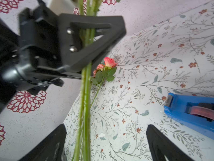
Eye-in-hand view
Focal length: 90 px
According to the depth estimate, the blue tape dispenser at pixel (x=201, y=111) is 15 cm from the camera.
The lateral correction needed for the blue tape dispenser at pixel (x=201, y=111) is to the right.
